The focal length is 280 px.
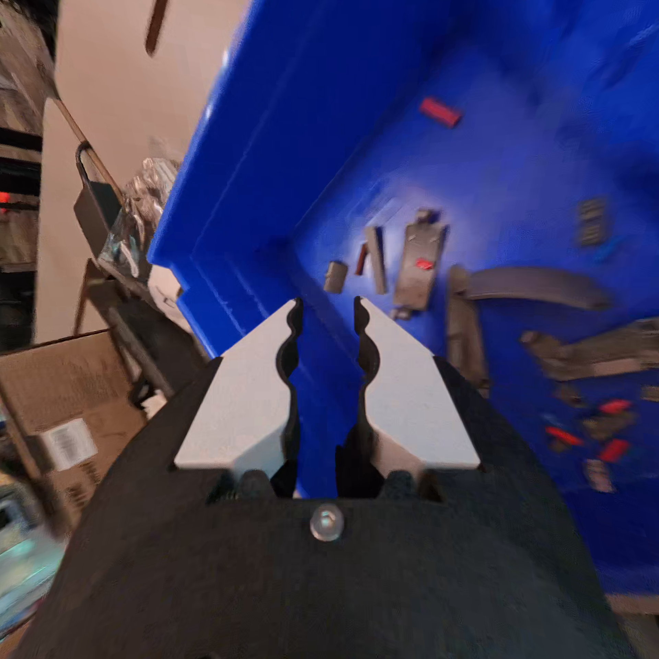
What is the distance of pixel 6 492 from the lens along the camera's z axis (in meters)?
0.412

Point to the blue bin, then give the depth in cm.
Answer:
(249, 160), 15.3 cm

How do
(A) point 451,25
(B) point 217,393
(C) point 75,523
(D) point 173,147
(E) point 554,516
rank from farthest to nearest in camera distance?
1. (C) point 75,523
2. (D) point 173,147
3. (A) point 451,25
4. (B) point 217,393
5. (E) point 554,516

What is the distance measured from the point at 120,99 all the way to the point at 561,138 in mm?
420

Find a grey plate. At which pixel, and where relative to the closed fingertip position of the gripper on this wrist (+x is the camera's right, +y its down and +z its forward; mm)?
(419,264), offset (59, -28, 30)

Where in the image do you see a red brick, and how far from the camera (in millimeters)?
(440, 112), 157 millimeters

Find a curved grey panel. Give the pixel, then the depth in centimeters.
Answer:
(534, 287), 14.3 centimeters

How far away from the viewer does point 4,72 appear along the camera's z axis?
2.084 m

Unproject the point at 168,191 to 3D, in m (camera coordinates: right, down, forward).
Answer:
(-0.133, -0.114, 0.228)

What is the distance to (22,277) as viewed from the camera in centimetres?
196.9

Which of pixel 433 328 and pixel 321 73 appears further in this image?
pixel 433 328

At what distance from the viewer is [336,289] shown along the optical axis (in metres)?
0.221

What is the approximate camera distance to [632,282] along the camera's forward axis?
13.8 centimetres

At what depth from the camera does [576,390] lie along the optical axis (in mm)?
160

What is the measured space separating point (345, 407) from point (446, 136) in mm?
184

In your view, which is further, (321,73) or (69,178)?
(69,178)

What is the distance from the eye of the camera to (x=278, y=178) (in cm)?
17.5

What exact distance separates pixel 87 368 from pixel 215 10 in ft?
1.545

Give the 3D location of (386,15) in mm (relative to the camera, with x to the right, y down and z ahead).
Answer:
(26, -144, 127)

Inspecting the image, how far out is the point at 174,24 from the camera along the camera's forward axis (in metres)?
0.245

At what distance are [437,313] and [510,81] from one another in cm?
12.7
